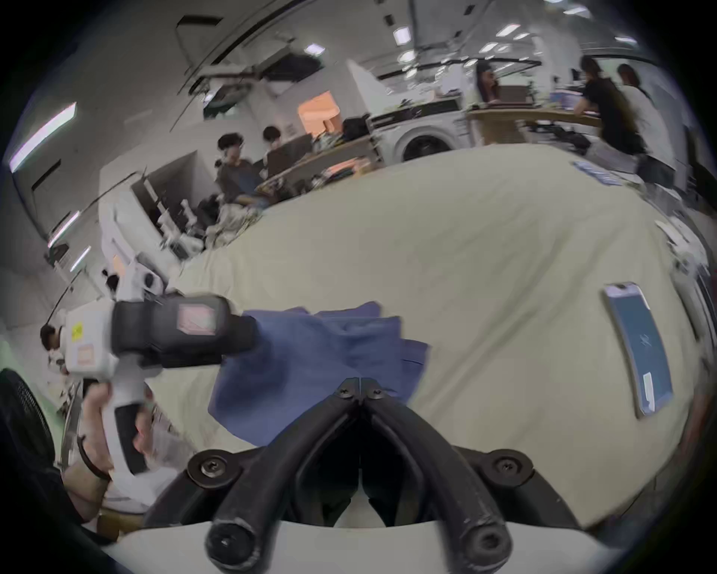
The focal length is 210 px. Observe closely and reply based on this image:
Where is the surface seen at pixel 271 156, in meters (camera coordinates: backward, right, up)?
(-1.292, -0.641, 0.965)

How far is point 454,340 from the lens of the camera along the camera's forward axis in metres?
0.182

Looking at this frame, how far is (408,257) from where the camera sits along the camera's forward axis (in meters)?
0.302

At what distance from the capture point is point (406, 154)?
3.779ft

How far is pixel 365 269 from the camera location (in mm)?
315

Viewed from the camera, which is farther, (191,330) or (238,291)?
(238,291)

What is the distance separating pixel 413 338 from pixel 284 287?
0.837ft

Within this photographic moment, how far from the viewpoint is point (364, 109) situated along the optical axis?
14.411ft

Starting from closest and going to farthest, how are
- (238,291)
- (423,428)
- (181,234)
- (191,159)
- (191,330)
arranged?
(423,428) → (191,330) → (238,291) → (181,234) → (191,159)

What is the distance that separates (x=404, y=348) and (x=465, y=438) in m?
0.097

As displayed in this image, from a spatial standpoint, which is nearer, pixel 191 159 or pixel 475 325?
pixel 475 325

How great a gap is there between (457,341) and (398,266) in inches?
5.63

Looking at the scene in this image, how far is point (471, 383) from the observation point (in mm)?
148

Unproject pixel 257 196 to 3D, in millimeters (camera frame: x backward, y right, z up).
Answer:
(-1677, -913, 824)

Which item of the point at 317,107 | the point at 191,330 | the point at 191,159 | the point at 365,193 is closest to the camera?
the point at 191,330

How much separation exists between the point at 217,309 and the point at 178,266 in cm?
414.1

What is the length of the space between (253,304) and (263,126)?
660.4cm

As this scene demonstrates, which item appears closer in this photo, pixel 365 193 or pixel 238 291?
pixel 238 291

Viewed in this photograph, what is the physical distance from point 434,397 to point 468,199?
1.258ft

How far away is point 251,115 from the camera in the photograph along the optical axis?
13.811 feet

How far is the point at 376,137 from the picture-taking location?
1.098 metres

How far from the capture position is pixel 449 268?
0.254m

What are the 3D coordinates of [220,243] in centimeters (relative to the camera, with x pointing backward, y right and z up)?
(-93.1, -71.0, 22.5)
